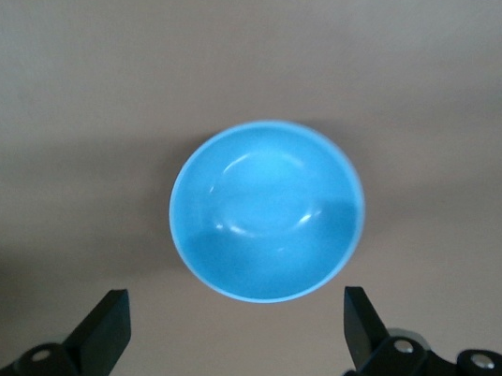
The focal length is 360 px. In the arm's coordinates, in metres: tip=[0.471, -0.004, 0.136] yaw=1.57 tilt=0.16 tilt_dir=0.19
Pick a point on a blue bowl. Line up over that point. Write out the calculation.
Blue bowl: pixel (268, 205)
Where the gripper would land: (243, 198)
Gap right in the picture ≈ 0.020 m
Gap up in the picture ≈ -0.007 m
Picture right, in the arm's axes = (cos(yaw), sin(yaw)) = (cos(1.57), sin(1.57)) = (0.001, 1.000)
Picture up, in the arm's axes = (-sin(yaw), cos(yaw)) = (-1.000, 0.001)
Move = gap right × picture right + gap up × picture up = 0.020 × (0.001, 1.000) + (-0.007) × (-1.000, 0.001) = (0.007, 0.020) m
Goal = tip + move = (0.471, -0.004) + (0.007, 0.020) = (0.478, 0.016) m
Length of the move = √(0.007² + 0.020²) = 0.021 m
Lined up already (within 0.02 m)? 0.021 ≥ 0.02, so no
